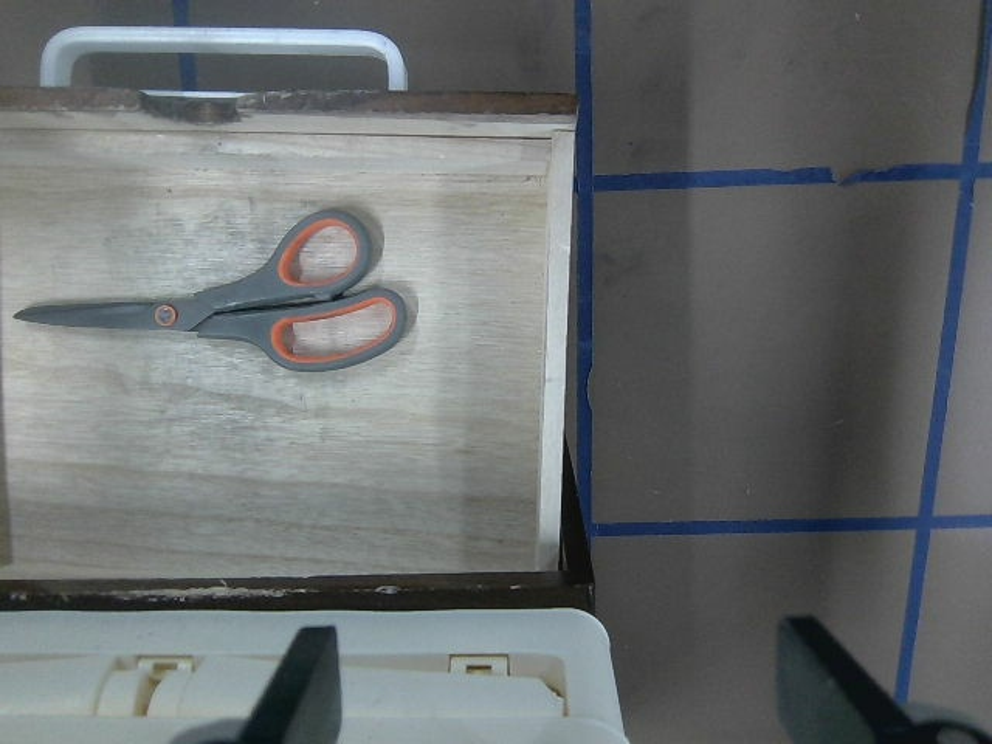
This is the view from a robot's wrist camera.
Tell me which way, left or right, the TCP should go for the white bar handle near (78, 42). left
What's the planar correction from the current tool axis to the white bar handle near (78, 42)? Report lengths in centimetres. left: 20.2 centimetres, then up: 18.9 centimetres
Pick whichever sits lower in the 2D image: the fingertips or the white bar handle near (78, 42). the fingertips
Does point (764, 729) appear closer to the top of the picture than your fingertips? no
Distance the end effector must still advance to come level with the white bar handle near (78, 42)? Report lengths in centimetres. roughly 17.8 centimetres
